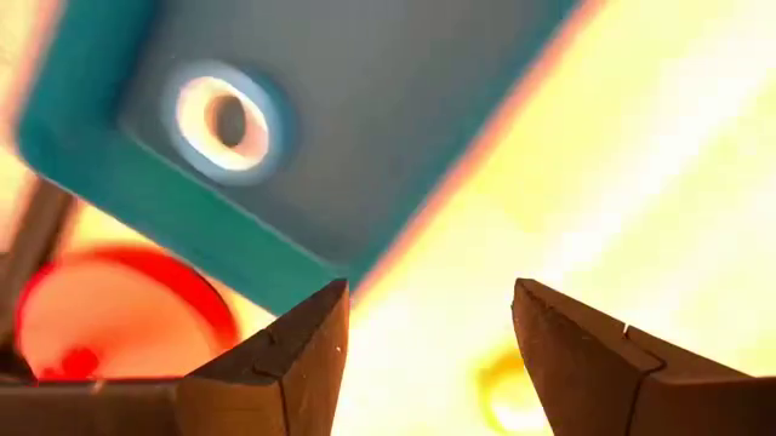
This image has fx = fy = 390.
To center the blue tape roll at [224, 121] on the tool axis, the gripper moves 104 mm left and 33 mm up.
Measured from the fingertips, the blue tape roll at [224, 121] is 170 mm away.
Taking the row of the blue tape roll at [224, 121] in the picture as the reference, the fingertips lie below it.
